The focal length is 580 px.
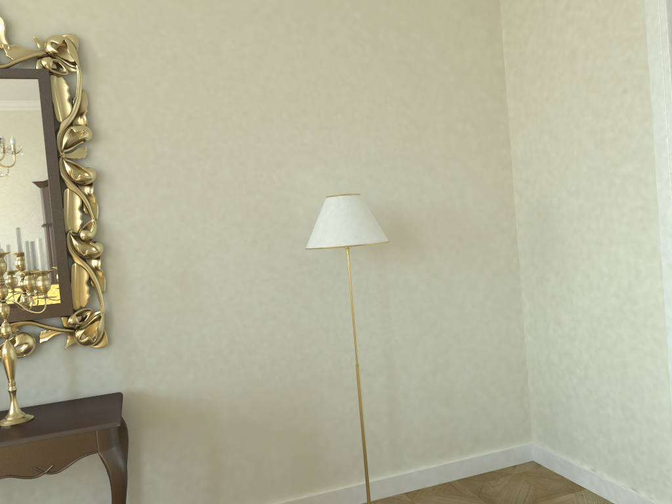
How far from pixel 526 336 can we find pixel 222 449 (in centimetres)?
177

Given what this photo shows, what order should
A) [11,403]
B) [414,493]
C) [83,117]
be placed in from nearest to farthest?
1. [11,403]
2. [83,117]
3. [414,493]

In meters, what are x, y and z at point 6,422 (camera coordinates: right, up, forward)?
(-1.23, -0.64, 2.17)

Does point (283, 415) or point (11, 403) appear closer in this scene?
point (11, 403)

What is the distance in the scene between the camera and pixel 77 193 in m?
2.50

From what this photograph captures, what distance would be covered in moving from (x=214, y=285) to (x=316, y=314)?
0.53m

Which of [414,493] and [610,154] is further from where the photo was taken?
[414,493]

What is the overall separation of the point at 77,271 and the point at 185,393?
73 cm

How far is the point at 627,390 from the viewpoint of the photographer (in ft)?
8.66

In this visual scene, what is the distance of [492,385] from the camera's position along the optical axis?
3.24m

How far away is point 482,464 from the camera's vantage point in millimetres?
3202

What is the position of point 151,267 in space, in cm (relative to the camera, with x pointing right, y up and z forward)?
(-84, -7, 265)

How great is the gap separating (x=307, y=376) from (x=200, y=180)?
1.08 meters

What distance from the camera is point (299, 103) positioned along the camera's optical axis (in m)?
2.87

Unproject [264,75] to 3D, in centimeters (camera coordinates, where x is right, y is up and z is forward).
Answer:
(-35, 85, 281)

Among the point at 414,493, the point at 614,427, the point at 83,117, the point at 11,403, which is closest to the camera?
the point at 11,403

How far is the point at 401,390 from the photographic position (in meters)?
3.06

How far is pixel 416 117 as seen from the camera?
308 centimetres

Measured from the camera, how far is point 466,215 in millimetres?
3185

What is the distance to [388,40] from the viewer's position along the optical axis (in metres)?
3.03

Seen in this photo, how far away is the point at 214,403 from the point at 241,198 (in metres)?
0.98

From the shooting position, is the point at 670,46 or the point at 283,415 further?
the point at 283,415

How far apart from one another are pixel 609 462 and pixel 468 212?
1414 millimetres
